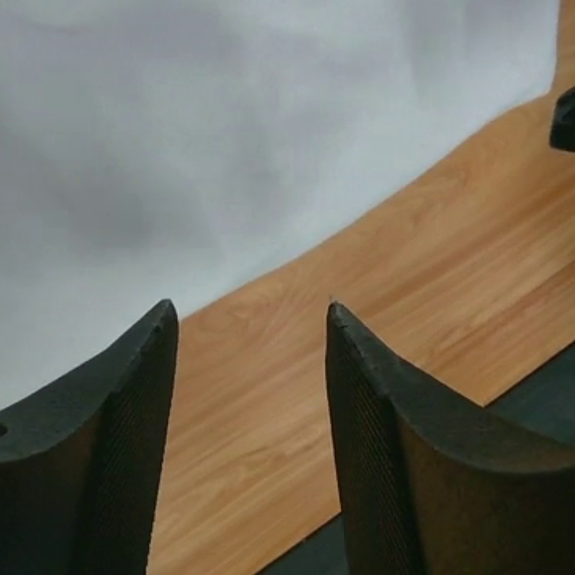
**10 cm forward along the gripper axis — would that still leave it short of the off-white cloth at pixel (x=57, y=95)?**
no

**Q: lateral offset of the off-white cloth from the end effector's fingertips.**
5.0 cm to the left

